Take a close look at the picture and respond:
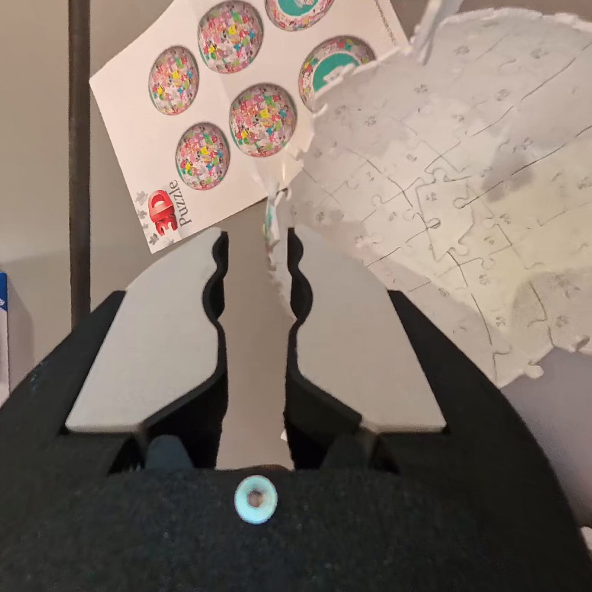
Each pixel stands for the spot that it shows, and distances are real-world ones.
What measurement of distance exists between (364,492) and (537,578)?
0.022 meters

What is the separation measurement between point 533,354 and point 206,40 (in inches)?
9.73

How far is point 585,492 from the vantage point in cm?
20.4

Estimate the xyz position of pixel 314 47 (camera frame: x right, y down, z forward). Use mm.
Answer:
(11, -149, 193)

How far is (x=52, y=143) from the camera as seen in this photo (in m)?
0.264

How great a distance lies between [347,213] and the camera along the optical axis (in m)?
0.180

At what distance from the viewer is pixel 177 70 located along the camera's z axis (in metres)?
0.220

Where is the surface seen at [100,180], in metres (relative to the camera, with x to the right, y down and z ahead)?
(-0.158, -0.094, 0.257)

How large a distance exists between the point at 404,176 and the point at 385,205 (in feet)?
0.056

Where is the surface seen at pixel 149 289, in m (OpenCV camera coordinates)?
(-0.040, -0.003, 0.091)

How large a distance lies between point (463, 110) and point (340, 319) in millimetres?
112

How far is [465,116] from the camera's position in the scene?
0.143 meters

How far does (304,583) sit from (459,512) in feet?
0.077

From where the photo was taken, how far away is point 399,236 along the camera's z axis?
190 mm

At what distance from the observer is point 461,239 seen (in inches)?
7.19

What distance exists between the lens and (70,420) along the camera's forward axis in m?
0.062

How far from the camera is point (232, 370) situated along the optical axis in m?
0.253
